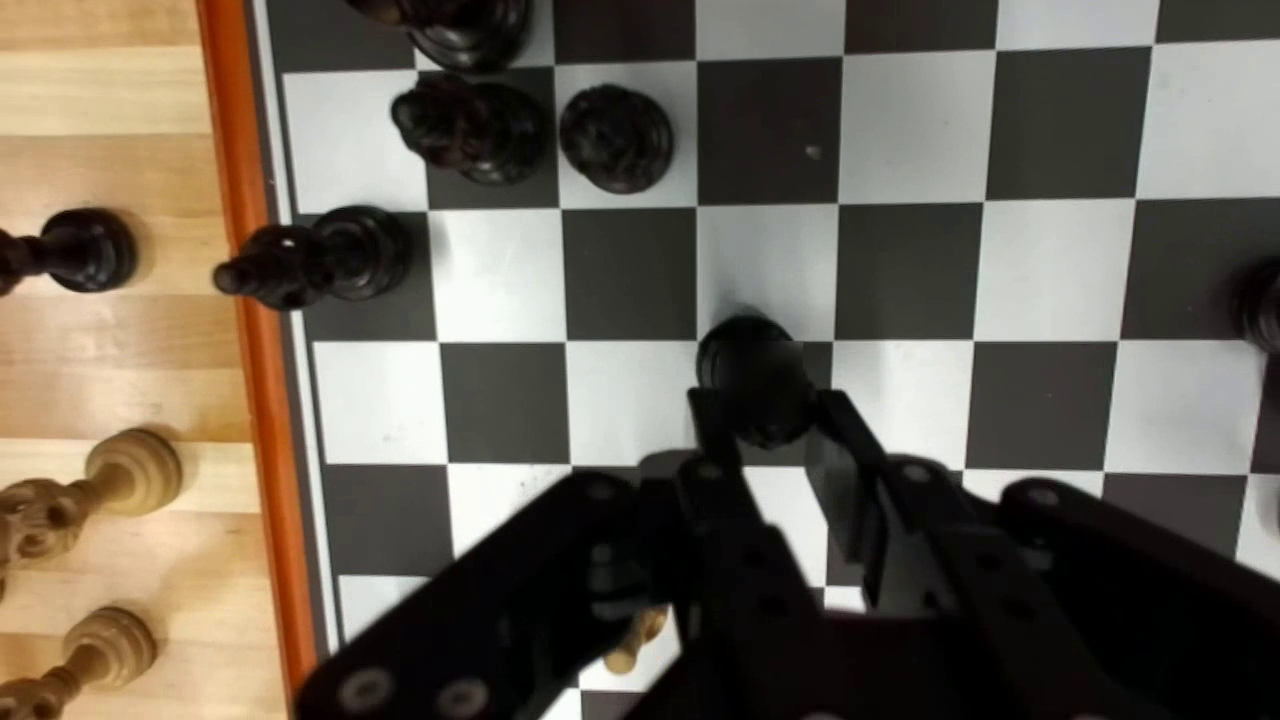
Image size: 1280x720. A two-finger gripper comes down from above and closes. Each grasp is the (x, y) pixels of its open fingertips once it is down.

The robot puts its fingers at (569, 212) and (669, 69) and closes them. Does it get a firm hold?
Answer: Yes

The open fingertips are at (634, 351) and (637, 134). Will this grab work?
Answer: No

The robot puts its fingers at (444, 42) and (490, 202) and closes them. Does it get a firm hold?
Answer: Yes

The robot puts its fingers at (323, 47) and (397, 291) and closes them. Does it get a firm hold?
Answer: No

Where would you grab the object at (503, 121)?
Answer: [[374, 109], [563, 150]]

